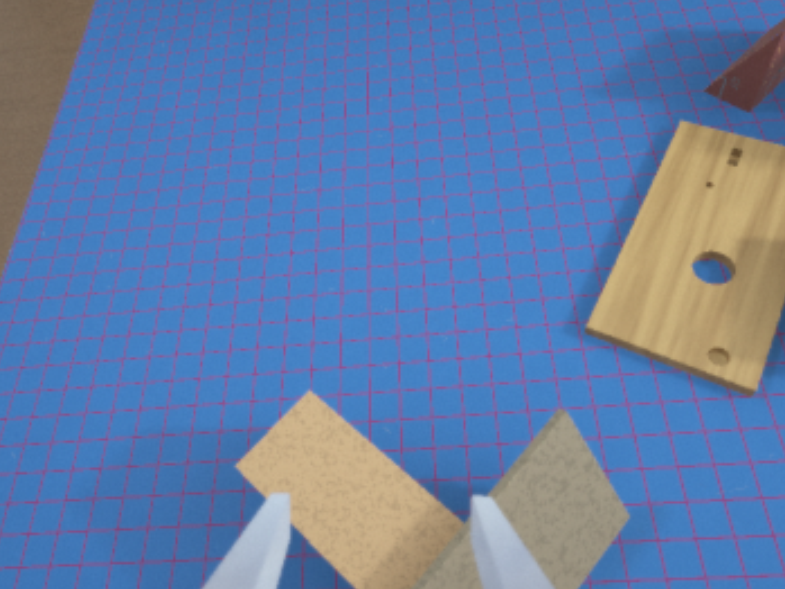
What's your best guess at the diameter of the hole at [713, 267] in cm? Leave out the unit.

2.3

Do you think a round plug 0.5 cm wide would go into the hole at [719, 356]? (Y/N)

Y

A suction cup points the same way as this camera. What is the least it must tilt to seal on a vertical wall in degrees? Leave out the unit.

57

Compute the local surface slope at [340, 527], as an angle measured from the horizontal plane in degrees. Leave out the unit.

0

